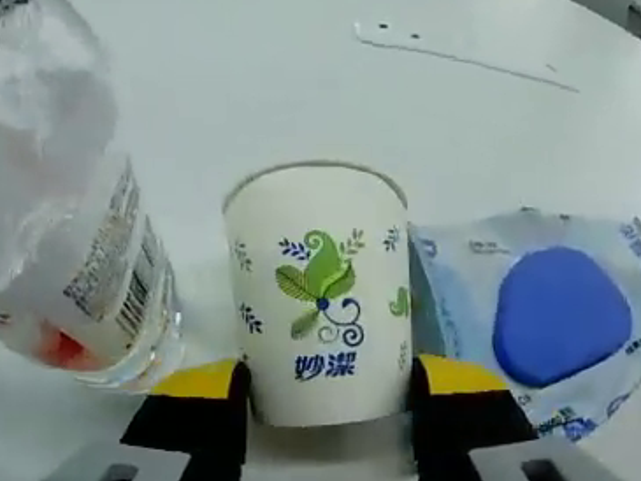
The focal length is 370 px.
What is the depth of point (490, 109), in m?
0.286
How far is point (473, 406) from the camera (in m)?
0.076
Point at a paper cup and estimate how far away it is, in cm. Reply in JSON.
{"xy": [313, 227], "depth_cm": 9.7}
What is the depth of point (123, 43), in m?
0.268
